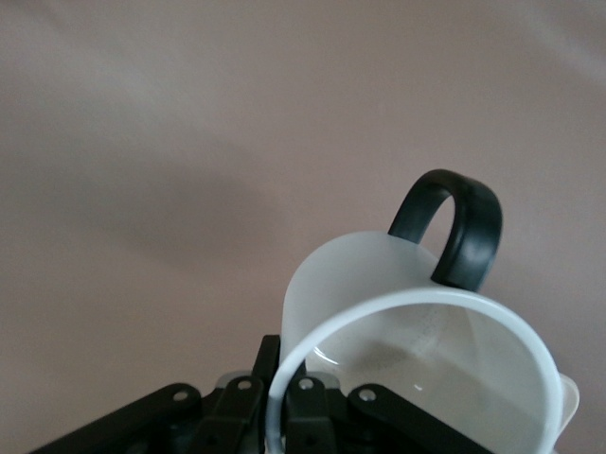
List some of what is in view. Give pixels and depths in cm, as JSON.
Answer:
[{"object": "cup", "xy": [380, 284], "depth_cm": 11.2}]

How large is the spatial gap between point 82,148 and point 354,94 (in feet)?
0.95

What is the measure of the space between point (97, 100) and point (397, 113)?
311 millimetres

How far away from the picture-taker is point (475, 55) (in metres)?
0.38

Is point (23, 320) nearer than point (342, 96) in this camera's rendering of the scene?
No

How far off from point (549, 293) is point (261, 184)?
1.164 feet

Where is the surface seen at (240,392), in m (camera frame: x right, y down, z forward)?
(-0.020, 0.051, 0.114)

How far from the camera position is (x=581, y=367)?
44.1 cm

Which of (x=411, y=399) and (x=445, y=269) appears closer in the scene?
(x=445, y=269)

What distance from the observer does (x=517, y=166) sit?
40.0 centimetres

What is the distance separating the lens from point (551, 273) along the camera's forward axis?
16.57 inches

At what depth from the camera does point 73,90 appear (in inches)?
14.59

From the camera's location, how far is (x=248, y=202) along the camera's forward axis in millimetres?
395

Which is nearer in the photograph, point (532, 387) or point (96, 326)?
point (532, 387)

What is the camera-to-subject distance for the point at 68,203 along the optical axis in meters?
0.39

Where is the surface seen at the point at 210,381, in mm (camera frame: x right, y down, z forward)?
(-111, 176, 426)

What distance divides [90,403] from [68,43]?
394 mm

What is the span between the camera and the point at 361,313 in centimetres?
10.5
